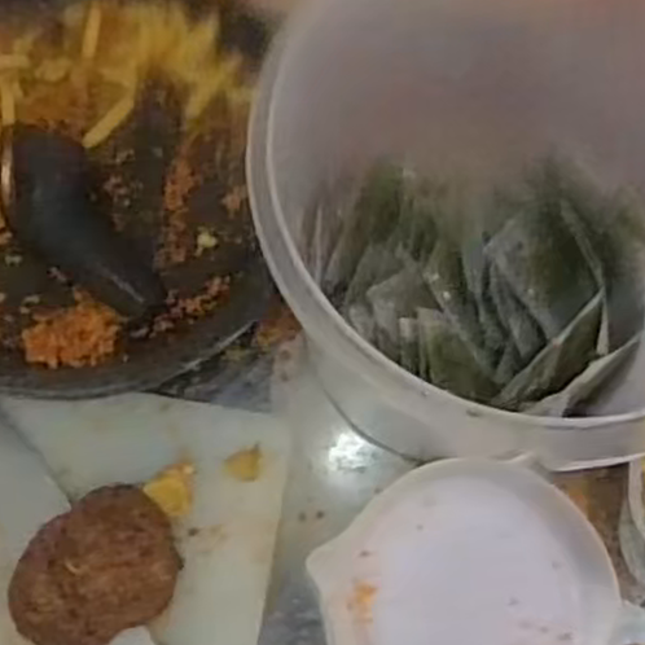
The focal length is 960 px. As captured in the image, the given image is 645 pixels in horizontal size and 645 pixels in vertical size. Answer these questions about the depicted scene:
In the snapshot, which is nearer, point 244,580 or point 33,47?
point 244,580

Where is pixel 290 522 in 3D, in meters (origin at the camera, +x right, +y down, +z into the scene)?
(-0.020, 0.125, 0.600)

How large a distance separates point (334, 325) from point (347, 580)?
216 mm

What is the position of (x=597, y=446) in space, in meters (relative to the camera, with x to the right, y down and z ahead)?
(0.156, 0.070, 0.544)

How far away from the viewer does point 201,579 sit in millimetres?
581

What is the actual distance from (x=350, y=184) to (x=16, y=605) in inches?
12.38

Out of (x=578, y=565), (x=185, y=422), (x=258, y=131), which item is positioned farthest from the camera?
(x=185, y=422)

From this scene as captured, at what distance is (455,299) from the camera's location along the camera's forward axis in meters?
0.582

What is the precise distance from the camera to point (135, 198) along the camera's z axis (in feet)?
2.043

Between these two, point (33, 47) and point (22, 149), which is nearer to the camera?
point (22, 149)

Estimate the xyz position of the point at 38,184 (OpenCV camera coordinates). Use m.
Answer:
(-0.172, -0.083, 0.586)

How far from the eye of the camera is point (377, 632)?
1.812ft

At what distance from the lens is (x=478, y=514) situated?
0.555 m

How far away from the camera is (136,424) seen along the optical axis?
2.008ft

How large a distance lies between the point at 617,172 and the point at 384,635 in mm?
301

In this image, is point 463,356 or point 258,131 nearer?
point 258,131

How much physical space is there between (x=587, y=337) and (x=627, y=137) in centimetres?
11.8

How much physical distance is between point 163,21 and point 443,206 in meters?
0.229

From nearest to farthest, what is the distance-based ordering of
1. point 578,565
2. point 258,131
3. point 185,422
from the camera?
point 258,131
point 578,565
point 185,422

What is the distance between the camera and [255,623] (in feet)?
1.899

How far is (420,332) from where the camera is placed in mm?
563

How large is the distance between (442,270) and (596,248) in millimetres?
98

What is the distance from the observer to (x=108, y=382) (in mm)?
571
